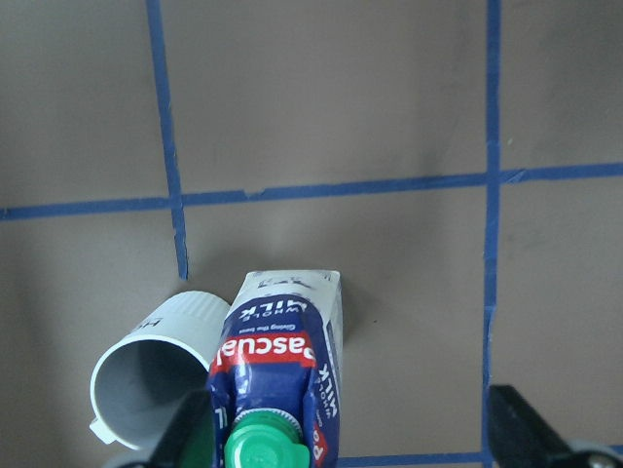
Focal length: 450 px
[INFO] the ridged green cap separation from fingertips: 0.041 m
